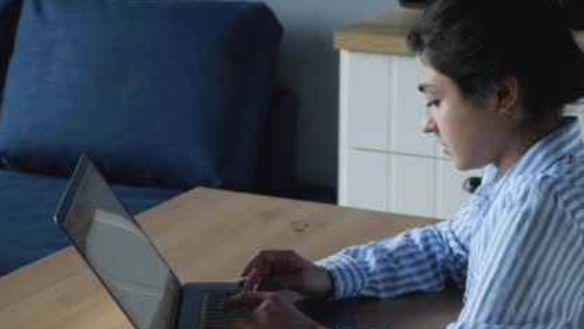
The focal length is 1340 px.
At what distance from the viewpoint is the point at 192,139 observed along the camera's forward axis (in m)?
3.33

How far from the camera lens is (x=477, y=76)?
1582mm

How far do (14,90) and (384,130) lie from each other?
3.58 ft

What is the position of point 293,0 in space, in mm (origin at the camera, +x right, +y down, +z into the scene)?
(4, -434, 3559)

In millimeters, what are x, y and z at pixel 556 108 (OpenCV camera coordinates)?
(324, -68, 1639)

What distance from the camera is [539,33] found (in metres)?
1.59

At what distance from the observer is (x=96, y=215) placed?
1636 millimetres

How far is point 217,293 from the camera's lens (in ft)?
5.88

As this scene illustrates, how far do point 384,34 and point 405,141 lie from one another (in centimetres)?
25

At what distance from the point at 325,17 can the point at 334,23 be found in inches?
1.1

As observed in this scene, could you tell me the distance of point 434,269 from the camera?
186 cm

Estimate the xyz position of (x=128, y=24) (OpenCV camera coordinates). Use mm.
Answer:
(-417, -358, 3450)

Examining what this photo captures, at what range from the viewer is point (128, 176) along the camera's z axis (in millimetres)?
3445

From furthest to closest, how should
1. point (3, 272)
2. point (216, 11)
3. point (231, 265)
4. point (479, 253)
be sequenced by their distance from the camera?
point (216, 11) > point (3, 272) > point (231, 265) > point (479, 253)

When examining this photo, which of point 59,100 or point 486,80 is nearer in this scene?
point 486,80

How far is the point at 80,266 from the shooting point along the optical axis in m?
1.94

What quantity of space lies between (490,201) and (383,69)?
1.28m

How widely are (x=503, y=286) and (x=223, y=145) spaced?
6.32 ft

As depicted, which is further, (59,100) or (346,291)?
(59,100)

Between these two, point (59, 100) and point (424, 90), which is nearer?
point (424, 90)

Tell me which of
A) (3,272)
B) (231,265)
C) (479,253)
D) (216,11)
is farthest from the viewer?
(216,11)

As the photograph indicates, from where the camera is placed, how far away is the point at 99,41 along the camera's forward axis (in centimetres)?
346

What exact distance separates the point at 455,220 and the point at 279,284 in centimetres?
30
